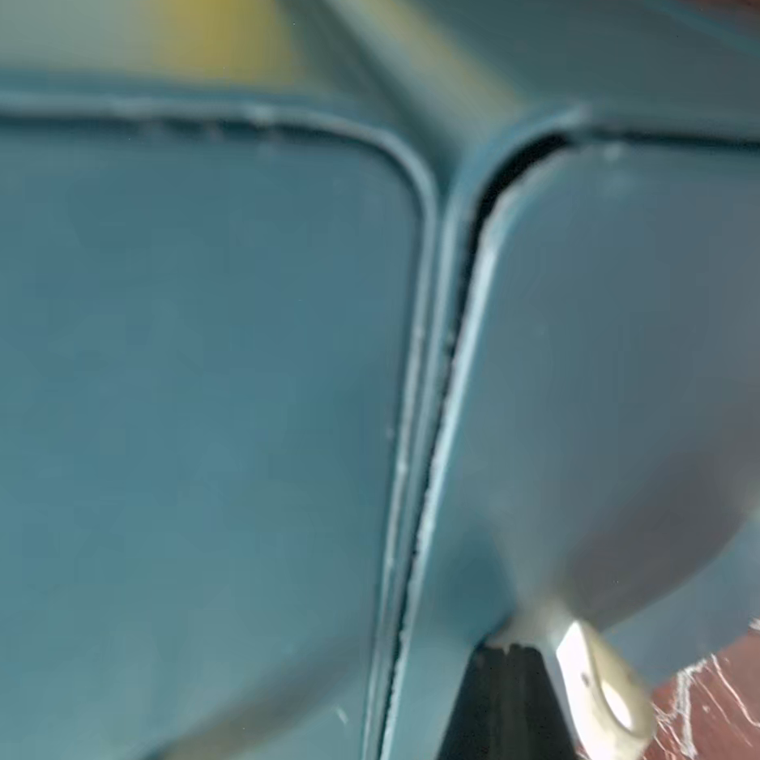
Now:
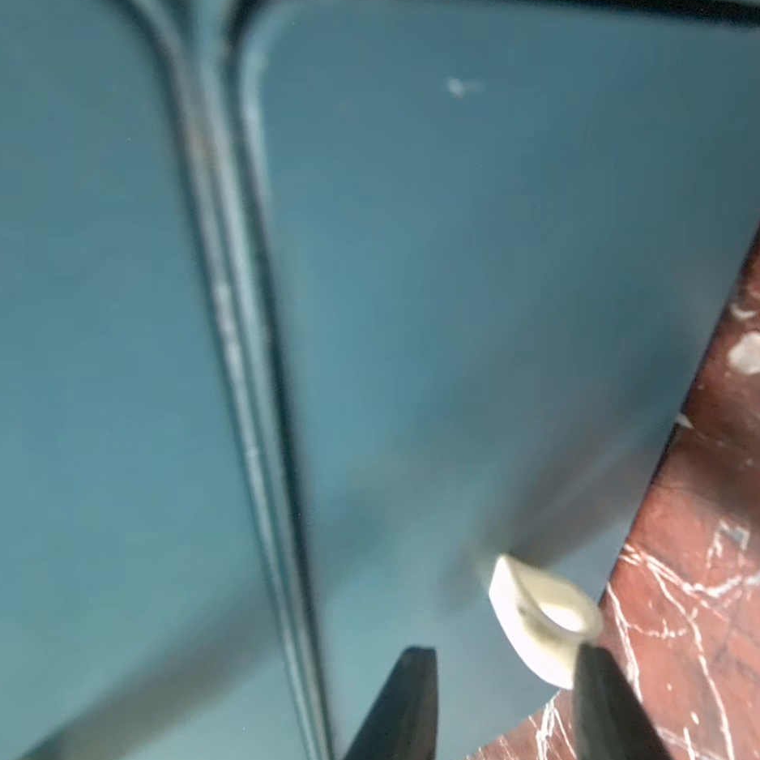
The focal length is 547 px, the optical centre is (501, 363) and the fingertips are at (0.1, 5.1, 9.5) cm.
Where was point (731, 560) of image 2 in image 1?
out of view
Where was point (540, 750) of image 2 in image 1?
[681, 686]
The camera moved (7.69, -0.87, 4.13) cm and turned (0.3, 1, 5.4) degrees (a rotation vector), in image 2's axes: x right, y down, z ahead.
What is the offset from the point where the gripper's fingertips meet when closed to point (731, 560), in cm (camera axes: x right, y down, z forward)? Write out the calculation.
Same point in image 1: out of view, so can't triangulate
Estimated depth ≈ 10.9 cm
Right of the camera ≈ 4.6 cm
Down from the camera ≈ 3.7 cm
Offset = (right, down, depth) - fingertips = (4.6, 3.7, 10.9) - (0.1, 5.1, 9.5) = (4.5, -1.4, 1.4) cm
Between the fingers? no
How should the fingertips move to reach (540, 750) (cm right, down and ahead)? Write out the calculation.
Same point in image 1: (681, 686)
Lens distortion: small
With the camera's turn undone = (681, 686) rotated by (-0.3, -1, -5.4) degrees = (701, 670)
Shift in x = 701 - 540 = 161 px
Pixels from centre = 701 - 501 = 200 px
Depth = (focal length * move right - pixels from centre * move ahead) / shift = (547 * 7.69 - 200 * 4.13) / 161 = (4206.43 - 826) / 161 = 3380.43 / 161 = 21.0 cm
Right of the camera ≈ 1.5 cm
Down from the camera ≈ 13.9 cm
Offset = (right, down, depth) - fingertips = (1.5, 13.9, 21.0) - (0.1, 5.1, 9.5) = (1.4, 8.8, 11.5) cm
Between the fingers? no
